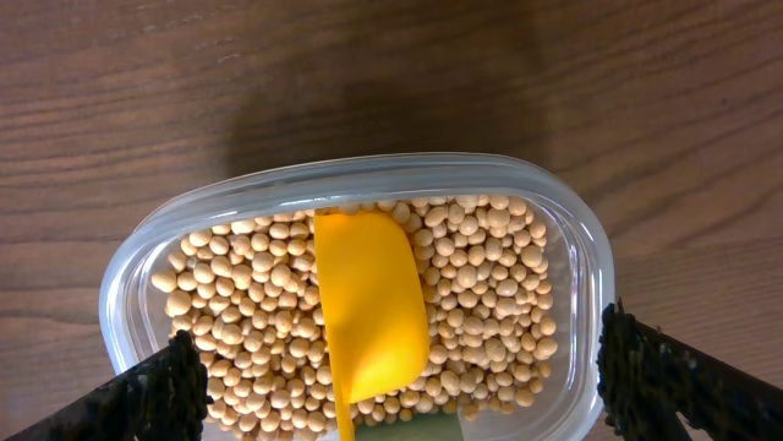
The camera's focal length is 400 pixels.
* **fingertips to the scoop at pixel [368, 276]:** 0.039 m
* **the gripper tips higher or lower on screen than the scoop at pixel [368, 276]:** lower
